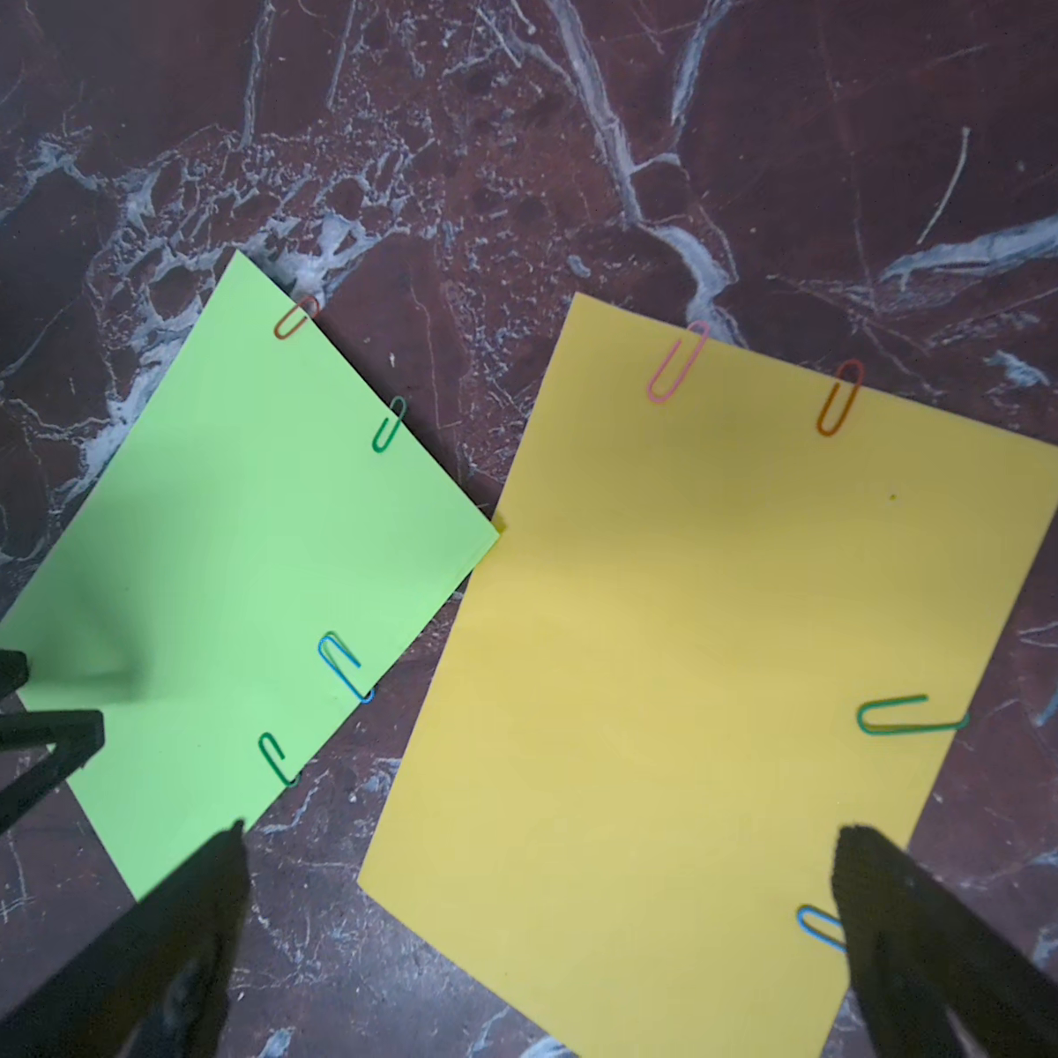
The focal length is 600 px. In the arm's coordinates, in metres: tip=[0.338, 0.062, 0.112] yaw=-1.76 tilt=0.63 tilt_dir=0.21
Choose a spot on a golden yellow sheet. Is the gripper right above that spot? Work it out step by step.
Golden yellow sheet: pixel (739, 575)
Where the gripper would land: (625, 726)
Error right in the image ≈ 0.036 m
Error up in the image ≈ 0.046 m
Image right, in the arm's axes = (cos(yaw), sin(yaw)) = (cos(-1.76), sin(-1.76)) = (-0.188, -0.982)
Image up, in the arm's axes = (-sin(yaw), cos(yaw)) = (0.982, -0.188)
Move = error right × image right + error up × image up = 0.036 × (-0.188, -0.982) + 0.046 × (0.982, -0.188) = (0.038, -0.044) m
Target = tip + move = (0.338, 0.062) + (0.038, -0.044) = (0.376, 0.018) m
Distance to move = √(0.038² + (-0.044)²) = 0.058 m
Lined up (within 0.02 m)? 0.058 ≥ 0.02, so no
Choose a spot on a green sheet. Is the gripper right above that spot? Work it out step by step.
Green sheet: pixel (250, 534)
Where the gripper would land: (625, 726)
Error right in the image ≈ -0.149 m
Error up in the image ≈ 0.060 m
Image right, in the arm's axes = (cos(yaw), sin(yaw)) = (cos(-1.76), sin(-1.76)) = (-0.188, -0.982)
Image up, in the arm's axes = (-sin(yaw), cos(yaw)) = (0.982, -0.188)
Move = error right × image right + error up × image up = -0.149 × (-0.188, -0.982) + 0.060 × (0.982, -0.188) = (0.087, 0.135) m
Target = tip + move = (0.338, 0.062) + (0.087, 0.135) = (0.425, 0.197) m
Distance to move = √(0.087² + 0.135²) = 0.161 m
Lined up (within 0.02 m)? 0.161 ≥ 0.02, so no
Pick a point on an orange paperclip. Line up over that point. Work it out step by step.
Orange paperclip: pixel (309, 314)
Where the gripper would land: (625, 726)
Error right in the image ≈ -0.124 m
Error up in the image ≈ 0.141 m
Image right, in the arm's axes = (cos(yaw), sin(yaw)) = (cos(-1.76), sin(-1.76)) = (-0.188, -0.982)
Image up, in the arm's axes = (-sin(yaw), cos(yaw)) = (0.982, -0.188)
Move = error right × image right + error up × image up = -0.124 × (-0.188, -0.982) + 0.141 × (0.982, -0.188) = (0.162, 0.095) m
Target = tip + move = (0.338, 0.062) + (0.162, 0.095) = (0.500, 0.157) m
Distance to move = √(0.162² + 0.095²) = 0.188 m
Lined up before moving (within 0.02 m)? 0.188 ≥ 0.02, so no
